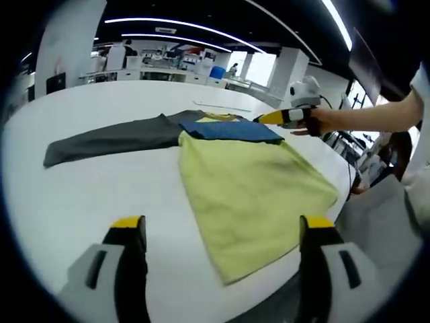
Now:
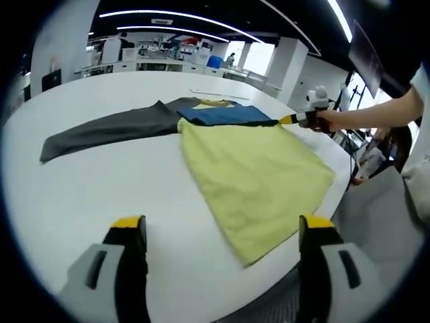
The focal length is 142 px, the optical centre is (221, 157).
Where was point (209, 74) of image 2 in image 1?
[211, 85]
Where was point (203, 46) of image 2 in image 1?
[206, 56]
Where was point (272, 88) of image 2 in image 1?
[274, 99]
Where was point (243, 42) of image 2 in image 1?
[245, 53]
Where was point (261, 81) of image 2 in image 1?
[262, 92]
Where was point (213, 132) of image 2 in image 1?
[212, 147]
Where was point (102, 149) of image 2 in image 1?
[103, 159]
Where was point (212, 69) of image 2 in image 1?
[215, 80]
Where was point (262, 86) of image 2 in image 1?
[264, 97]
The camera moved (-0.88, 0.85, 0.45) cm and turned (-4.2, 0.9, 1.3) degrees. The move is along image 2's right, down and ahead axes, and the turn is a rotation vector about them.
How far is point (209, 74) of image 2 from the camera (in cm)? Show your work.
In image 1: (211, 85)
Lens distortion: too large to triangulate
Depth by eye ≈ 227.6 cm
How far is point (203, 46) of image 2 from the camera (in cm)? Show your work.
In image 1: (206, 56)
Lens distortion: too large to triangulate
Depth by eye ≈ 411.4 cm
